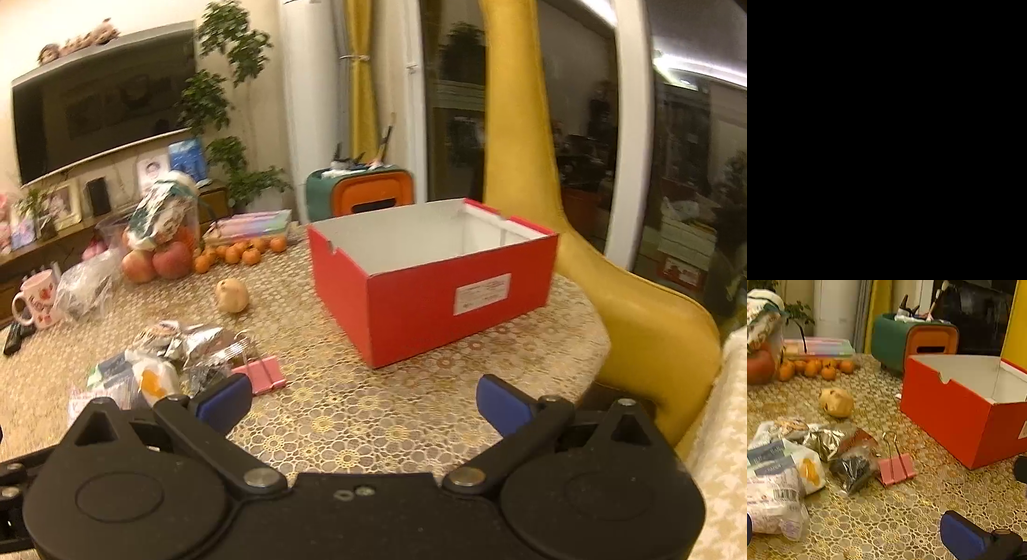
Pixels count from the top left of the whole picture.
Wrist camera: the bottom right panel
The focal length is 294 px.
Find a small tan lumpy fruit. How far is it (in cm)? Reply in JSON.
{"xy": [836, 402], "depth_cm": 48.4}
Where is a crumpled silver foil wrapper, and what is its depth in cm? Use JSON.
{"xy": [826, 439], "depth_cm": 38.7}
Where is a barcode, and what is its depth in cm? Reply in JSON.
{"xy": [786, 495], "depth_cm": 27.6}
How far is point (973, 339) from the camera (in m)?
2.100
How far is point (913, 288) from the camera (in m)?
1.603
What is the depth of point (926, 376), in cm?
46.6
